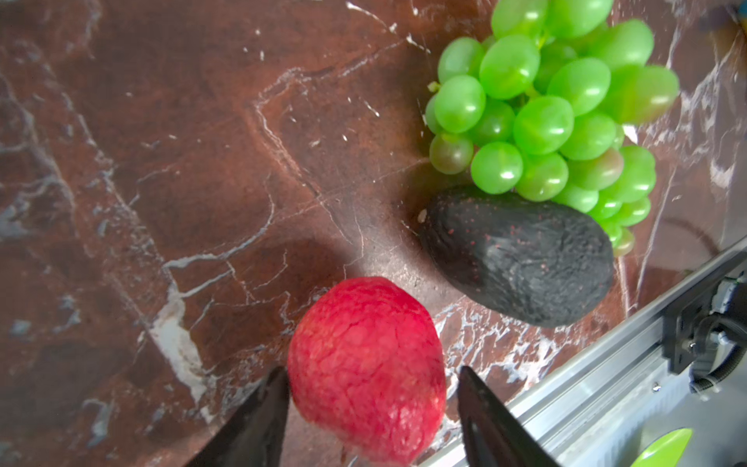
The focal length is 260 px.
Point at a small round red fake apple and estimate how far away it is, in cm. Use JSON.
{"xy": [366, 368], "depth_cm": 7.5}
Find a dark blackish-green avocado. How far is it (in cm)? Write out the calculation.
Position in the image: (521, 259)
Endpoints: (503, 314), (526, 200)
Span in the image = √((526 − 503)² + (314 − 200)²) = 116 px
True span ≈ 4.6 cm
Depth = focal length × true span ÷ span in the image = 260 × 4.6 ÷ 116 = 10.3 cm
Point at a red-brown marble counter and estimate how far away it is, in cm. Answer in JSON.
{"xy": [162, 162], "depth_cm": 9.2}
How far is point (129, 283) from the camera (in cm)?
9.1
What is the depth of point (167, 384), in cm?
9.9
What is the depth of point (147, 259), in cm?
9.3
